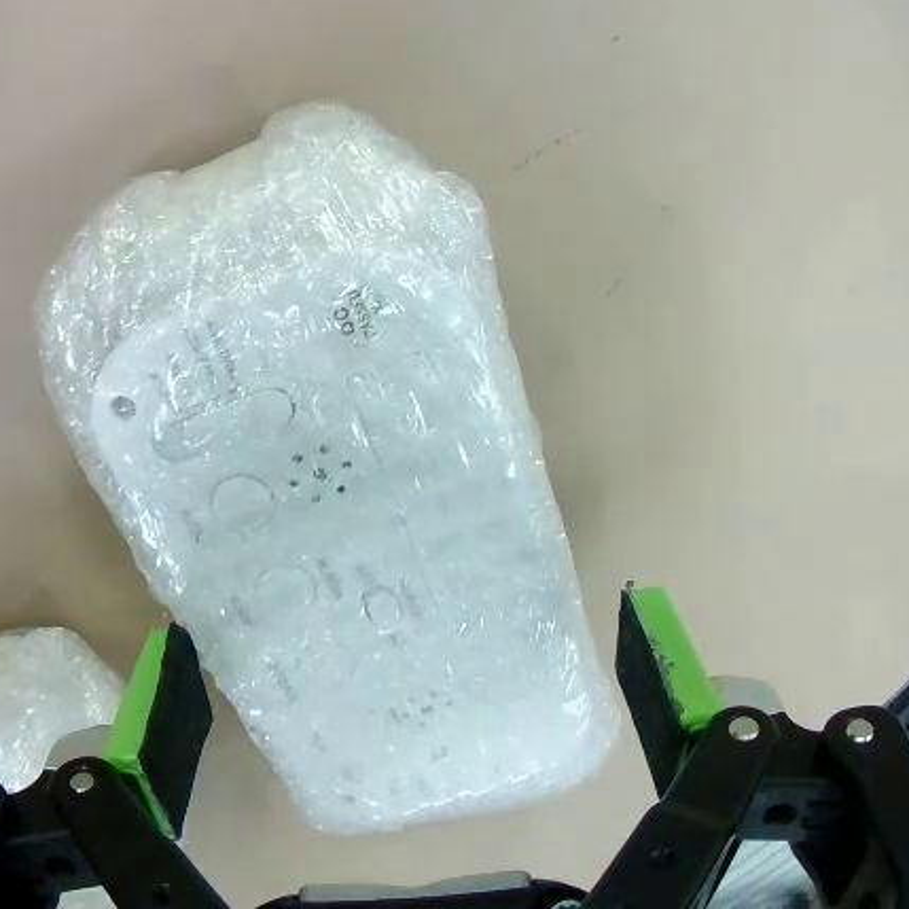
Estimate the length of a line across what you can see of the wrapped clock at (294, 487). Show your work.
True size ≈ 7.8 cm
Edges: (125, 533), (534, 423)
Apparent size = √((534 - 125)² + (533 - 423)²) = 424 px
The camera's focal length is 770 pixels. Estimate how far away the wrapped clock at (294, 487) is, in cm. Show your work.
Distance = focal length × true size / apparent size = 770 × 7.8 / 424 = 14.2 cm
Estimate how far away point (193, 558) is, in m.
0.138
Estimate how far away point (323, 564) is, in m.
0.140
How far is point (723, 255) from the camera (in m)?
0.174
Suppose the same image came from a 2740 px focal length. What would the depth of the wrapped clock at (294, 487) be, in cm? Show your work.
Distance = focal length × true size / apparent size = 2740 × 7.8 / 424 = 50.4 cm
